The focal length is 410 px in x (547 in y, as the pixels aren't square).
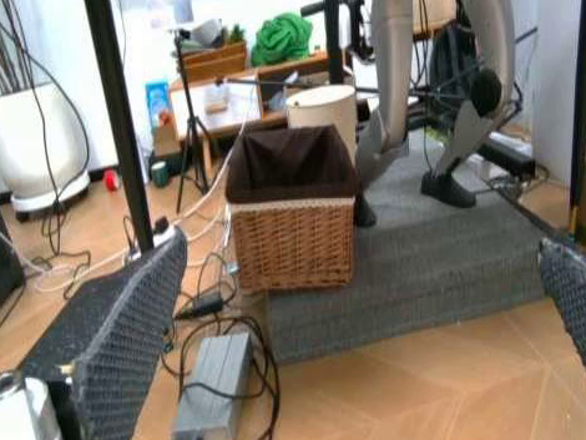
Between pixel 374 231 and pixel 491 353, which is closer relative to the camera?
pixel 491 353

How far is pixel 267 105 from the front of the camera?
7.726 feet

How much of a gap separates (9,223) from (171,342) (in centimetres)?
168.2

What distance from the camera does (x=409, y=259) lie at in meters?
1.081

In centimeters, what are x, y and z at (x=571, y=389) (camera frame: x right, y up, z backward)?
(60.0, -27.3, -80.7)

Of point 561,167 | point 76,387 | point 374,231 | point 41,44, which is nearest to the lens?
point 76,387

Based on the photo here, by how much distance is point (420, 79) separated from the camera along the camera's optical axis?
8.188 feet

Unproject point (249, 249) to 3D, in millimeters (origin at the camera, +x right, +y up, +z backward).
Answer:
(-104, -55, -1006)

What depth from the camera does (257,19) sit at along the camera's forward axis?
2533mm

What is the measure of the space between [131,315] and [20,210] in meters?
2.544

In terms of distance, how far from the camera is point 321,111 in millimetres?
1369

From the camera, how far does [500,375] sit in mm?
870

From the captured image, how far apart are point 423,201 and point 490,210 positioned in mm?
213

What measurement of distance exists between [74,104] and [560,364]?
265.1cm

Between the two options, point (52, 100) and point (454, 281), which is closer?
point (454, 281)

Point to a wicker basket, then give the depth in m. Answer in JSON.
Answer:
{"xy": [292, 217], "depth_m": 0.978}

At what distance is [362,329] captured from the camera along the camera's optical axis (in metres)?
1.020

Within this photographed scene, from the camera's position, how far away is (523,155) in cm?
137.5

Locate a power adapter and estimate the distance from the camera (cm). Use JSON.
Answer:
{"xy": [211, 387], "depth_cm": 95.0}
